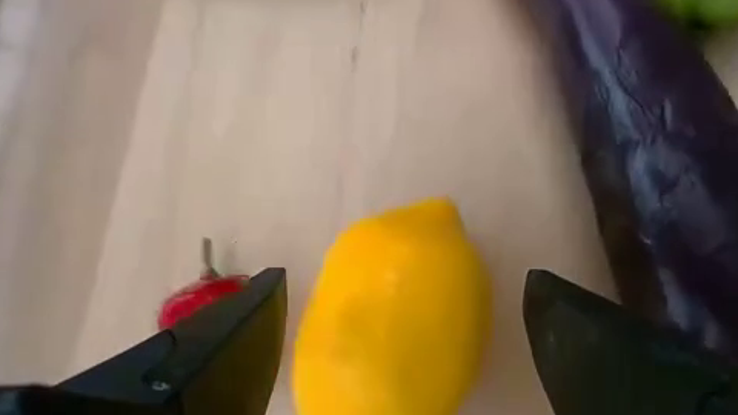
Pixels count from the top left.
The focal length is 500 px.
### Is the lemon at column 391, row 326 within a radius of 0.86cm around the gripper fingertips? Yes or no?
No.

